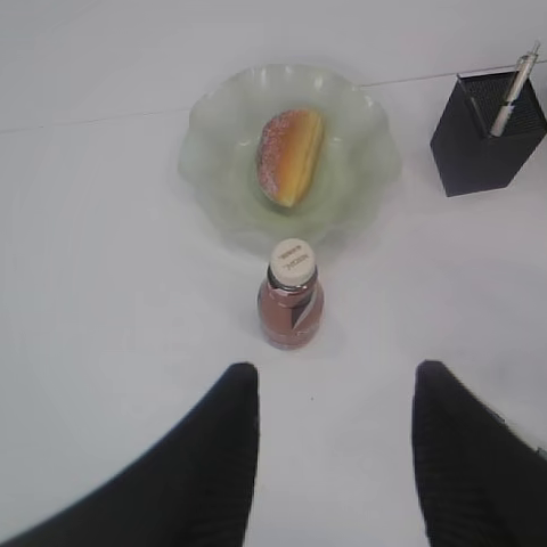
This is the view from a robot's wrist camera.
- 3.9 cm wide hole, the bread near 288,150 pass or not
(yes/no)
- no
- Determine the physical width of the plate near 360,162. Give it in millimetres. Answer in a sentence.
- Edge to edge, the plate near 360,162 spans 213 mm.
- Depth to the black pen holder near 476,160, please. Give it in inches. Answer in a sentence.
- The z-distance from the camera to the black pen holder near 476,160 is 21.5 in.
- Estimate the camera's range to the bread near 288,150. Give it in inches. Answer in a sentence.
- The bread near 288,150 has a depth from the camera of 21.6 in.
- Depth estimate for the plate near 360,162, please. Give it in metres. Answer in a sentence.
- The range from the camera to the plate near 360,162 is 0.599 m.
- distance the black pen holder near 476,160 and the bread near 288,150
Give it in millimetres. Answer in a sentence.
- Measured in 3D, the distance from the black pen holder near 476,160 to the bread near 288,150 is 183 mm.
